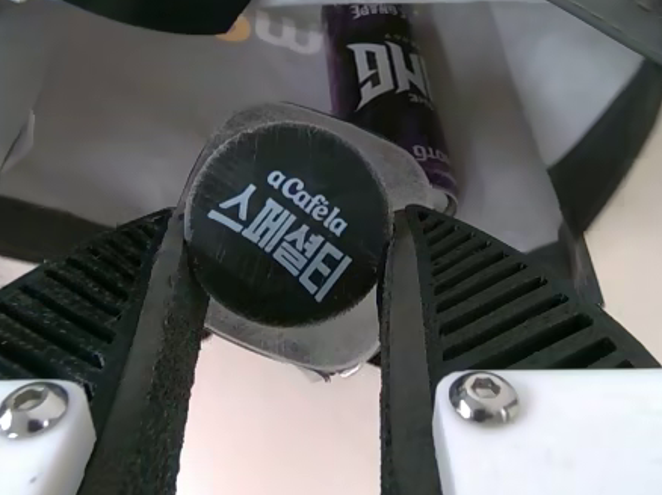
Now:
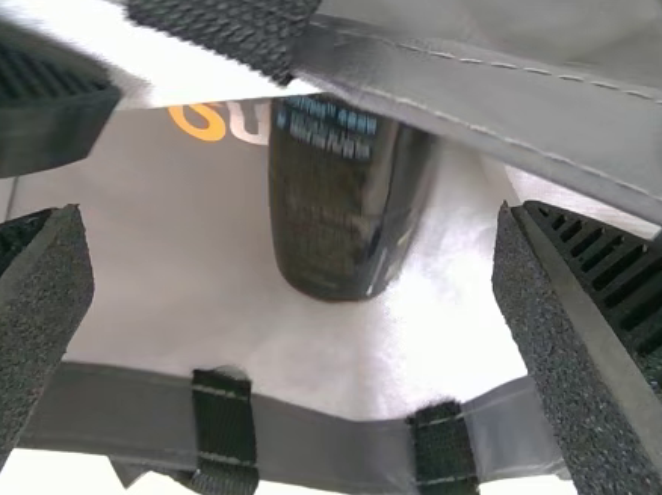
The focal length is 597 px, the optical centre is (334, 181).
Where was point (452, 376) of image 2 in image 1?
hidden
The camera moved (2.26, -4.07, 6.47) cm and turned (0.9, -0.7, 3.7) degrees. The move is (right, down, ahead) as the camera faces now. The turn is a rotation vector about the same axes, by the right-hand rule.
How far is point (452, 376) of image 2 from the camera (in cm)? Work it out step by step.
Same point in image 1: hidden, so can't triangulate
Depth by eye ≈ 26.3 cm
